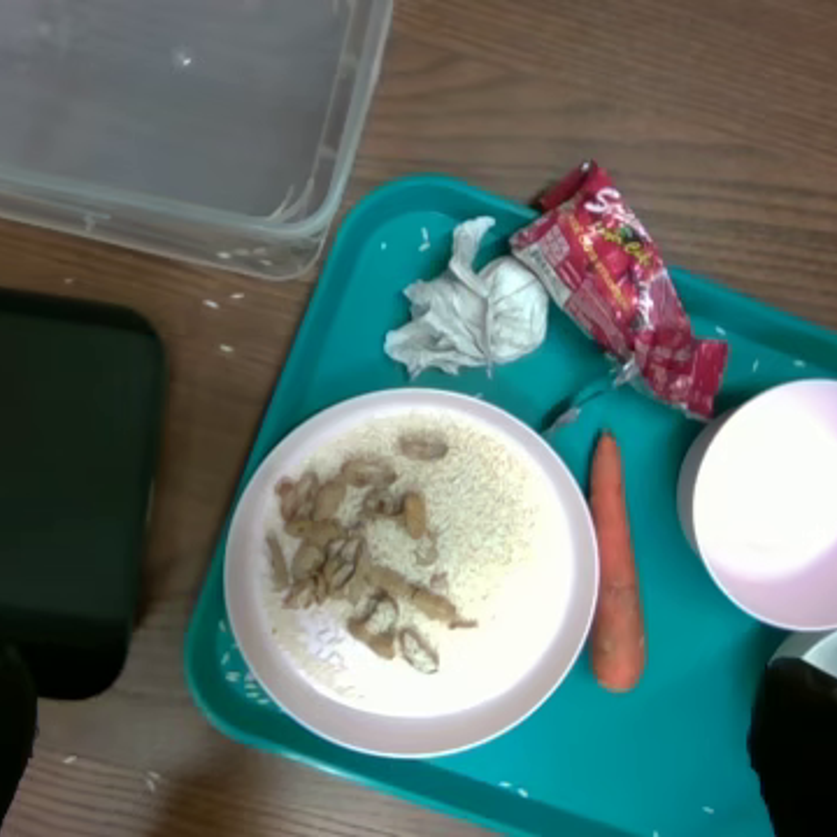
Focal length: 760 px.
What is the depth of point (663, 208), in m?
0.396
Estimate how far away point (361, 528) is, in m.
0.378
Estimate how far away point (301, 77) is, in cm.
37.9
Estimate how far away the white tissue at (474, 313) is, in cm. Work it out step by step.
True span ≈ 6.7 cm
Edge pixels: (426, 368), (518, 263)
Span in the image = √((518 - 426)² + (368 - 263)²) = 140 px
Distance = focal length × true span / span in the image = 760 × 6.7 / 140 = 36.4 cm
